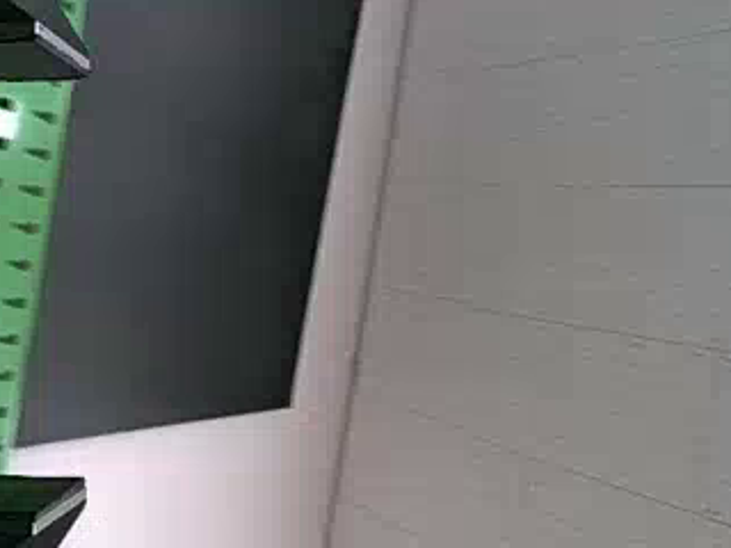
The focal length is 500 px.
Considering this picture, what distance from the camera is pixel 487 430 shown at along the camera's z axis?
1135 millimetres

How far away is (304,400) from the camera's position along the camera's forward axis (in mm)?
1220

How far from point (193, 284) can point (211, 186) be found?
0.612 ft

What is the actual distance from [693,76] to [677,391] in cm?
59.9

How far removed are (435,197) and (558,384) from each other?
533 millimetres

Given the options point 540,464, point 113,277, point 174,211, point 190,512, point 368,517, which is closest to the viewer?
point 113,277

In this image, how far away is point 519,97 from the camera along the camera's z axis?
1173mm

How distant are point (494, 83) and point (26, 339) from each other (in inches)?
43.56

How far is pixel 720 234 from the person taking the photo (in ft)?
3.023

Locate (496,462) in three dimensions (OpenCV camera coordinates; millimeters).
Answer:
(292, 423, 1115)

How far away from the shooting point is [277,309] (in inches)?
42.62

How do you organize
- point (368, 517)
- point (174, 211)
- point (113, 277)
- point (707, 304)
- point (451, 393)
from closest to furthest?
1. point (113, 277)
2. point (174, 211)
3. point (707, 304)
4. point (451, 393)
5. point (368, 517)

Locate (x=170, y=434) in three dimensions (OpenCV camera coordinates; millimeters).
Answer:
(-376, 310, 925)

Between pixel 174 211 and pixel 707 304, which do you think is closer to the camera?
pixel 174 211

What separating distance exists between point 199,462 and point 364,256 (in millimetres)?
653

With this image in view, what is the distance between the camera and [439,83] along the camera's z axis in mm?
1305

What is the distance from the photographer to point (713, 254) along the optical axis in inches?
36.39

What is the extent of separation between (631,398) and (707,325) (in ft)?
0.620

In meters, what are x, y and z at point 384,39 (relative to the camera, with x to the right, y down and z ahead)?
(0.049, -0.618, 1.308)

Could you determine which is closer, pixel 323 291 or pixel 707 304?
pixel 707 304

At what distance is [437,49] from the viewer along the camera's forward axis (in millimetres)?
1319

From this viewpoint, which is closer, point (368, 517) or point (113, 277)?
point (113, 277)

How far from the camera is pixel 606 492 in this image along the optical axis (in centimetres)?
98.3
